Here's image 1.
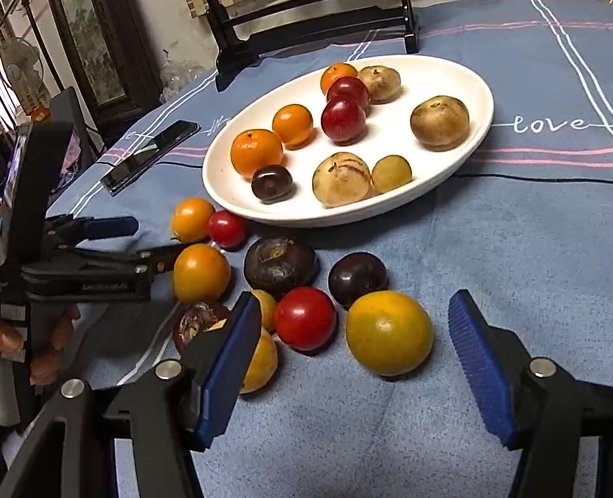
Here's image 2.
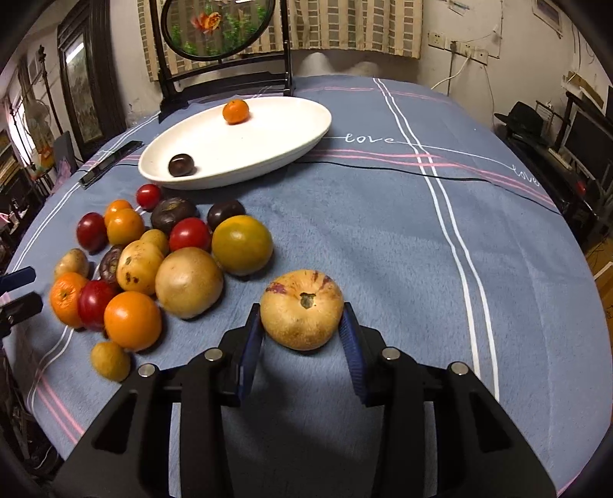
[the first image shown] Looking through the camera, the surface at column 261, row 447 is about 6.1 inches away.
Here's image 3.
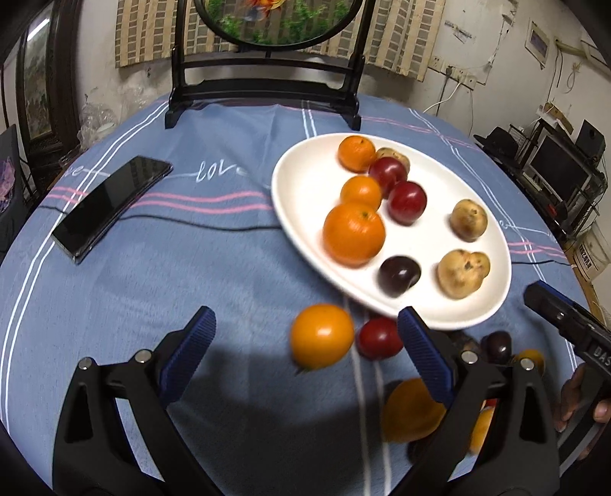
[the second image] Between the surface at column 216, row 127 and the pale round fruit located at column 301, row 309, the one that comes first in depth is the pale round fruit located at column 301, row 309.
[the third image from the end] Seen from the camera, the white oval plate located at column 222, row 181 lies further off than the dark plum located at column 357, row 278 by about 4.5 inches.
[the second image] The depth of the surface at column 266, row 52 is 29.4 inches.
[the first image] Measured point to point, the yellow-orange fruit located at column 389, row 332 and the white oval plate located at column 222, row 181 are 8.2 inches apart.
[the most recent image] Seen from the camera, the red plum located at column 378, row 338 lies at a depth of 4.8 inches.
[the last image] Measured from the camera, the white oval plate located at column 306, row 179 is 8.9 inches away.
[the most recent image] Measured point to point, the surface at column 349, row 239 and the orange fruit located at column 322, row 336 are 2.6 inches apart.
